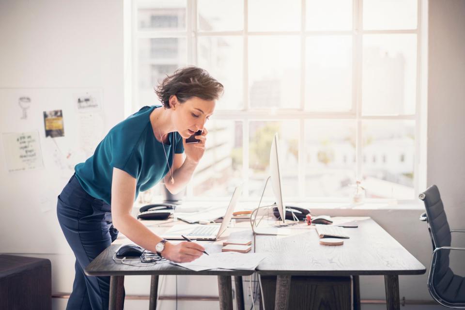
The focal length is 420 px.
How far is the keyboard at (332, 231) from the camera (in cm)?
225.8
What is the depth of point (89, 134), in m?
3.098
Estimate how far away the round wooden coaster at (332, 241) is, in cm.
205.9
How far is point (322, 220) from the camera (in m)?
2.576
